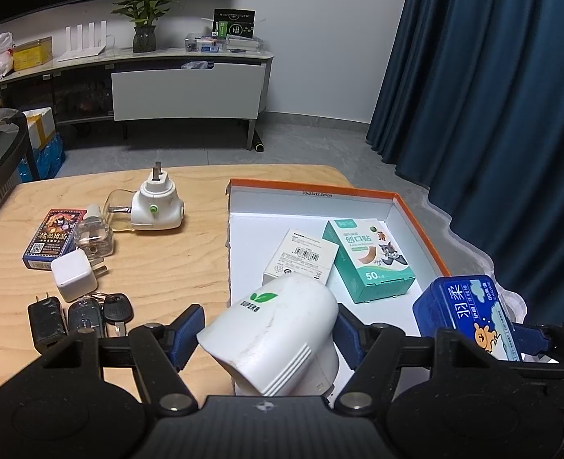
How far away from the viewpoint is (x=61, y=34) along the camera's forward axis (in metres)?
0.996

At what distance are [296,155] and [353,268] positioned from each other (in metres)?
1.221

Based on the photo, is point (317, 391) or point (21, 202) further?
point (21, 202)

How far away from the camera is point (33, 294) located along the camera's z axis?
9.33 inches

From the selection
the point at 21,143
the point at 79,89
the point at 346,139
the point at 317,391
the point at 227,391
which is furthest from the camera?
the point at 346,139

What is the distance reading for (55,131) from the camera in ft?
3.336

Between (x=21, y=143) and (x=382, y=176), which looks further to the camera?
(x=382, y=176)

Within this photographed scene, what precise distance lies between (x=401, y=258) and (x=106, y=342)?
0.310 metres

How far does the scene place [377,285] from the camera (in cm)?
29.4

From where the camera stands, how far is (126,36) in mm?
1154

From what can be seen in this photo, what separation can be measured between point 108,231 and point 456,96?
56.87 inches

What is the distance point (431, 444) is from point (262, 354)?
71 mm

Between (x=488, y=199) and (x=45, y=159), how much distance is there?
1.747 m

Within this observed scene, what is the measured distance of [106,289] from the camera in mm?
267

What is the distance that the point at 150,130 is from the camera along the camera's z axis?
140.9 cm

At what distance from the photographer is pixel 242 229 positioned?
0.369m

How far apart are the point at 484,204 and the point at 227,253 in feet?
3.656

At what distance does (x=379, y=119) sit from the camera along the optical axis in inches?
63.57

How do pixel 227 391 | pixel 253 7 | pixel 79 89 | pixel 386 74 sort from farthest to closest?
pixel 386 74, pixel 253 7, pixel 79 89, pixel 227 391

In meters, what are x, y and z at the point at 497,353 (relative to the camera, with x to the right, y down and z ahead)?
(0.130, 0.072, 0.138)

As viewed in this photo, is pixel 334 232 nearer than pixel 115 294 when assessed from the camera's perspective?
No

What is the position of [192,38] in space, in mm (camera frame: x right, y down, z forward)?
(-394, -876, 1153)

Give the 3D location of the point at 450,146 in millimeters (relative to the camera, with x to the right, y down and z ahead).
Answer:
(772, -384, 1206)
